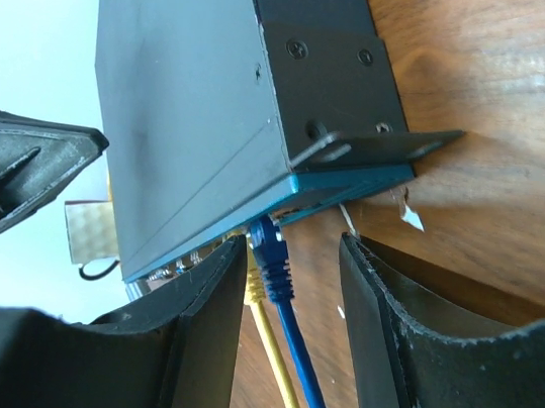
The blue plug @ x=268, y=244 lies at roughly one hundred forty-five millimetres from the camera.
Between the bent metal mounting ear @ x=369, y=143 and pixel x=116, y=193, the object deeper in the scene is pixel x=116, y=193.
From where the picture was taken, pixel x=498, y=139 is about ninety-three millimetres away.
